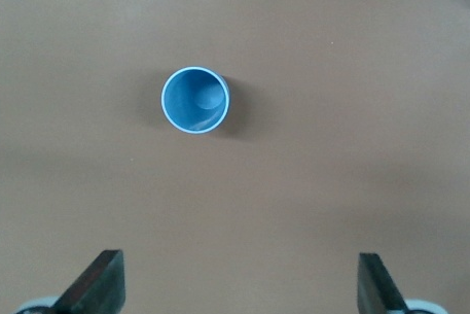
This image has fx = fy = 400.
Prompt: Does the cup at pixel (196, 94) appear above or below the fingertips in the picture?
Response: above

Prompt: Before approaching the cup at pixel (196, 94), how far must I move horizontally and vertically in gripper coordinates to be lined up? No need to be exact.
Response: left: 9 centimeters and up: 4 centimeters

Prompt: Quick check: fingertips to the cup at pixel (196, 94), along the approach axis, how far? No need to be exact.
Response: 42 centimeters

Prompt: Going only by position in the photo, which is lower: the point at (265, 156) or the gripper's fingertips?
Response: the gripper's fingertips

